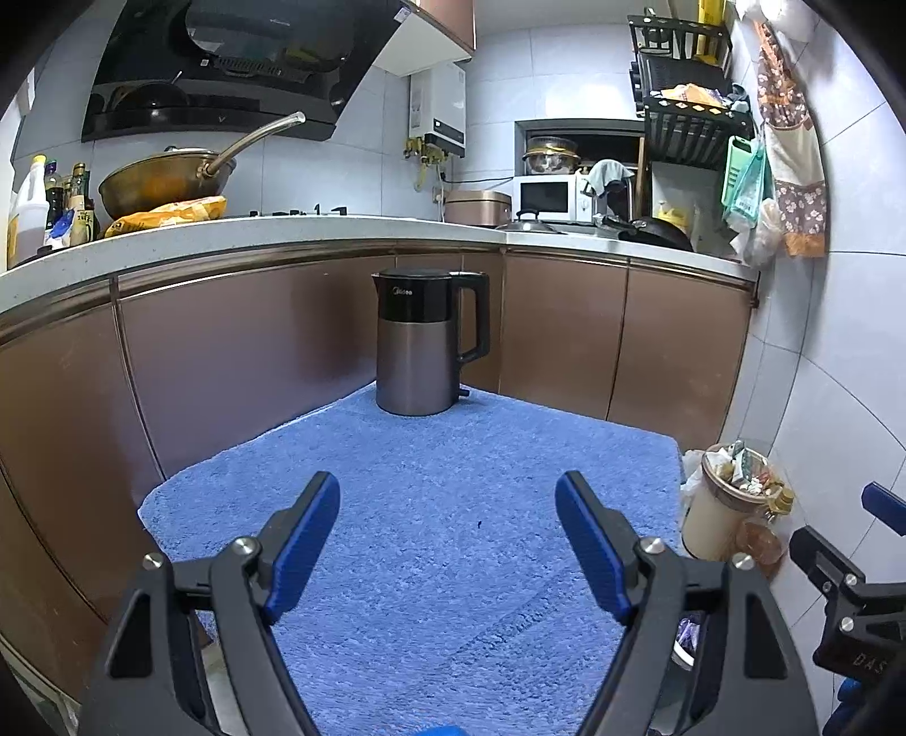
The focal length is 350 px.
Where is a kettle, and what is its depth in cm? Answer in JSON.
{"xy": [419, 359], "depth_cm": 57.3}
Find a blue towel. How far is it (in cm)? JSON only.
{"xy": [448, 604], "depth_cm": 25.8}
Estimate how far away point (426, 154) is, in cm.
145.9
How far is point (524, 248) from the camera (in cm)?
115.9
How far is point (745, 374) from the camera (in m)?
0.81
